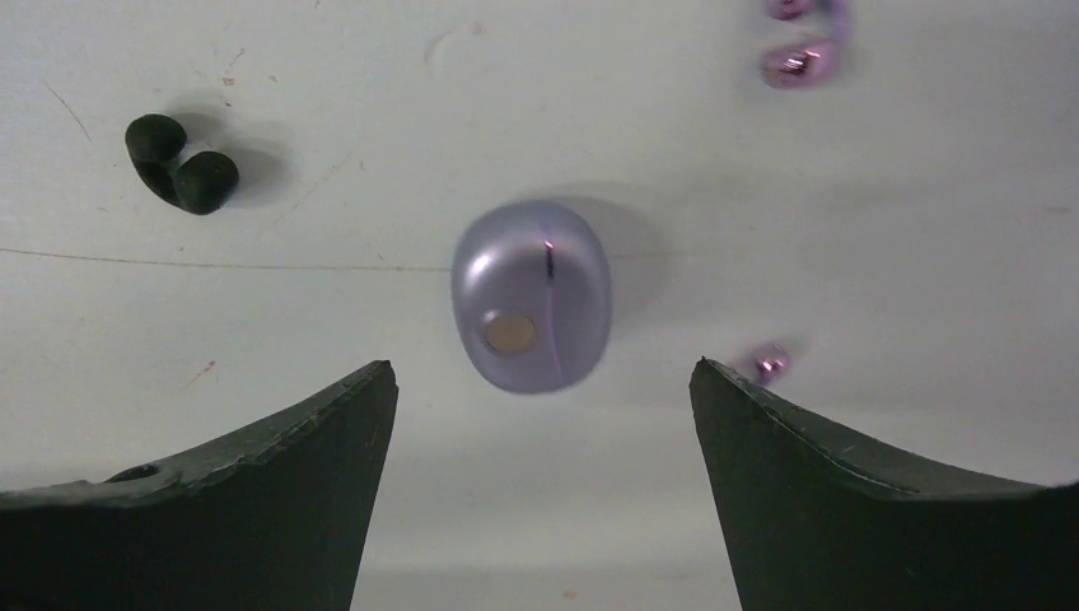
The camera is separated from the purple earbud by 0.145 m.
The estimated depth of the lilac charging case from the camera is 0.156 m.
The true width of the lilac charging case is 0.048 m.
